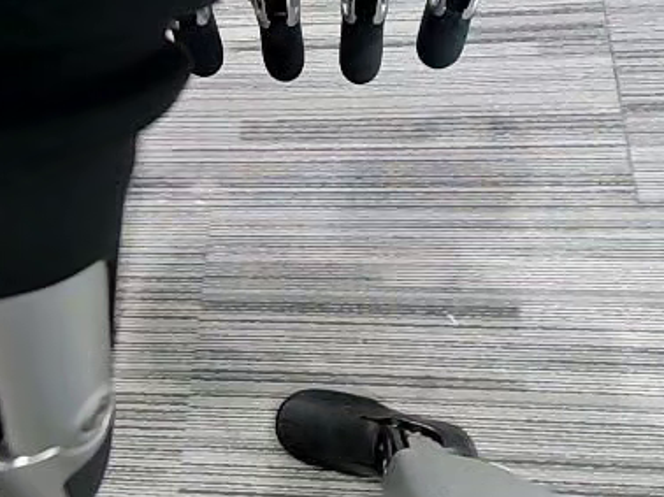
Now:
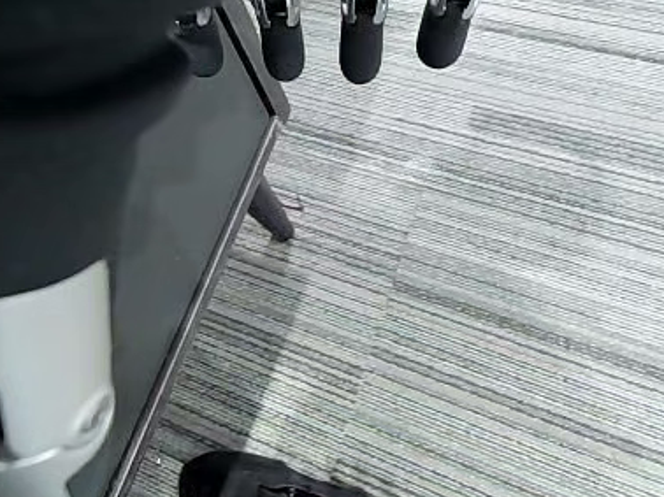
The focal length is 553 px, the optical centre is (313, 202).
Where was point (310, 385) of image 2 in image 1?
[141, 429]
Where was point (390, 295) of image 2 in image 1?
[200, 317]
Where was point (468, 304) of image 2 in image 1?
[272, 302]
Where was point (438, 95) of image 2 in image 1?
[208, 119]
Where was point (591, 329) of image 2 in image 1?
[379, 292]
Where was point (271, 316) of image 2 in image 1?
hidden
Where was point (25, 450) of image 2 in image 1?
on the gripper
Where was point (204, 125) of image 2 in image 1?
out of view
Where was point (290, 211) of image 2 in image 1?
hidden
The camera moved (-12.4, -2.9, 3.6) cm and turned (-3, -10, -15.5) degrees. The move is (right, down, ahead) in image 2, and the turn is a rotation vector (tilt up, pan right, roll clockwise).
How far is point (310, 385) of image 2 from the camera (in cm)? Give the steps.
In image 1: (141, 429)
Lens distortion: small
Without the rotation = (141, 429) rotated by (3, 10, 15.5) degrees = (197, 349)
Disparity in x = 197 - 310 = -113 px
Pixels from centre = 197 - 313 = -116 px
Depth = (focal length × move right - pixels from centre × move ahead) / disparity = (553 × (-12.4) - (-116) × 3.6) / (-113) = (-6857.2 - (-417.6)) / (-113) = -6439.6 / (-113) = 57.0 cm
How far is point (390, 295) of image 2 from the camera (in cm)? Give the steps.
In image 1: (200, 317)
Lens distortion: small
Without the rotation = (200, 317) rotated by (3, 10, 15.5) degrees = (276, 265)
Disparity in x = 276 - 390 = -114 px
Pixels from centre = 276 - 313 = -37 px
Depth = (focal length × move right - pixels from centre × move ahead) / disparity = (553 × (-12.4) - (-37) × 3.6) / (-114) = (-6857.2 - (-133.2)) / (-114) = -6724 / (-114) = 59.0 cm
